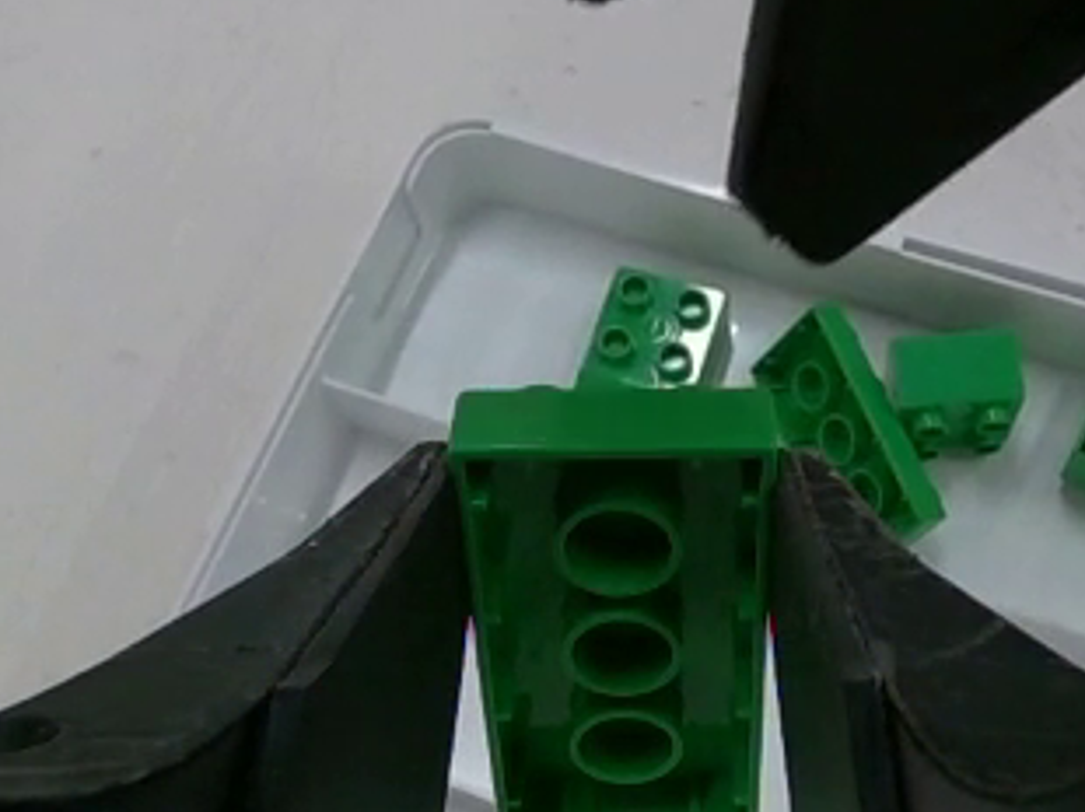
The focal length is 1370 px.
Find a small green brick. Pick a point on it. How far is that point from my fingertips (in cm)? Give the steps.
Where the fingertips would meet: at (614, 477), depth ≈ 14.9 cm
Small green brick: at (957, 379), depth ≈ 33.9 cm
Ahead = object depth − fingertip depth = 33.9 − 14.9 = 19.0 cm
Right of the fingertips ≈ 7.7 cm
Down from the fingertips ≈ -0.3 cm
Total distance = √(ahead² + right² + down²) = √(19.0² + 7.7² + (-0.3)²) = 20.5 cm
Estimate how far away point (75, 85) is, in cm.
45.8
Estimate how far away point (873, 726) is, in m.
0.077
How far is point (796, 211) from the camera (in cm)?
10.4
